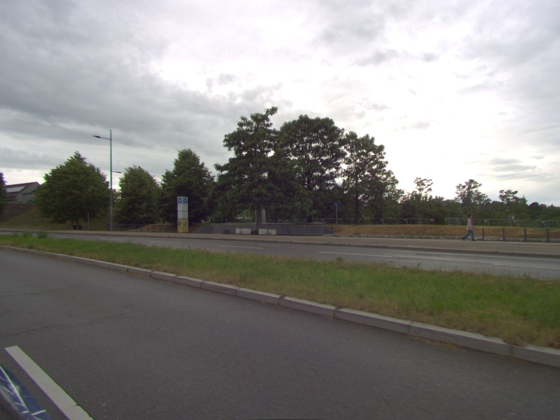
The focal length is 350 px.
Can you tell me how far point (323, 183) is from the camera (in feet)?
137

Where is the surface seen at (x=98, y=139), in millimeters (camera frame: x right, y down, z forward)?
(-18107, -6892, 35306)

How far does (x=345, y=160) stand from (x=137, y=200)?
28690 millimetres

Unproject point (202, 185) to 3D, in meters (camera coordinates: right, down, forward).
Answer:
(-8.73, -2.70, 39.50)

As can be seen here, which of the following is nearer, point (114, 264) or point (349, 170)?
point (114, 264)

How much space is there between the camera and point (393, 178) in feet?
178

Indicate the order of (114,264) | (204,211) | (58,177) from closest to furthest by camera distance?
(114,264)
(204,211)
(58,177)

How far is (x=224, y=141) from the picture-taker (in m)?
31.1

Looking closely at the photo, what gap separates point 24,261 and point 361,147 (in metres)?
38.1

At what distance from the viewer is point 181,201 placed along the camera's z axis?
3638cm

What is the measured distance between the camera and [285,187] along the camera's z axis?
30.3 metres

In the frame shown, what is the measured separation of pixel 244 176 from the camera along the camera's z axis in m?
32.2

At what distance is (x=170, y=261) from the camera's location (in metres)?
10.5

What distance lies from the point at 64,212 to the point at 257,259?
40.4 meters

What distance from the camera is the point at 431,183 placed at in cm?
5863

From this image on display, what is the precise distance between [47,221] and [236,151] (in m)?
33.9

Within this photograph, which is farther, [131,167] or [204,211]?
[131,167]

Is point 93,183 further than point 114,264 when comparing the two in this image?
Yes

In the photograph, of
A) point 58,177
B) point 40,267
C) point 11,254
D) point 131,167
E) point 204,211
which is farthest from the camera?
point 131,167

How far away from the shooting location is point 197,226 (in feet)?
127

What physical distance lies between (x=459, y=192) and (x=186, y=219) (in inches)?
1667

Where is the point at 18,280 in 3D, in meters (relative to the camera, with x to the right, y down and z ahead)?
(-6.25, 1.63, 8.49)

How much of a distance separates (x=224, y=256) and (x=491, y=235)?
75.1ft
